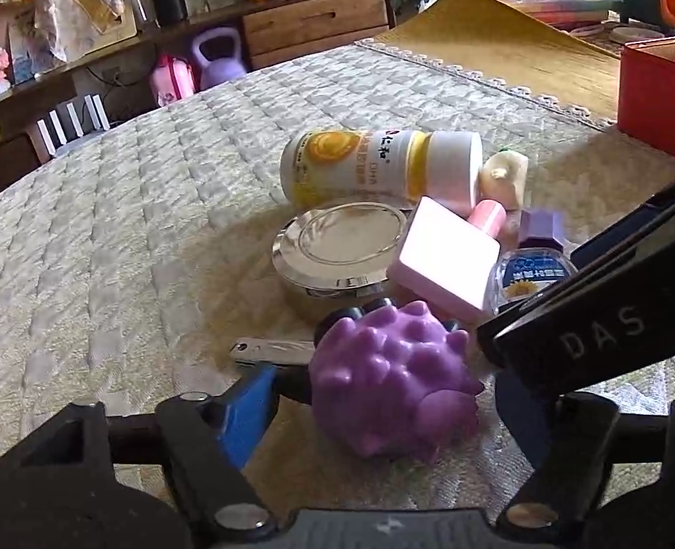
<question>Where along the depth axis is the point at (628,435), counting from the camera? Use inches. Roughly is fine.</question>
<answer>3</answer>
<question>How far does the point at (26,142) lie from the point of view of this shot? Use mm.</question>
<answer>1452</answer>
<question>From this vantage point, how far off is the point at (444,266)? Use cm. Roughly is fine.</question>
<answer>19</answer>
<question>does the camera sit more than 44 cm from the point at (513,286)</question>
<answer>No</answer>
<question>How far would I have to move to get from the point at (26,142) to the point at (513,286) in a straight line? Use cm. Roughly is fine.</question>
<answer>179</answer>
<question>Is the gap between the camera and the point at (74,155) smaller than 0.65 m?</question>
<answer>Yes</answer>
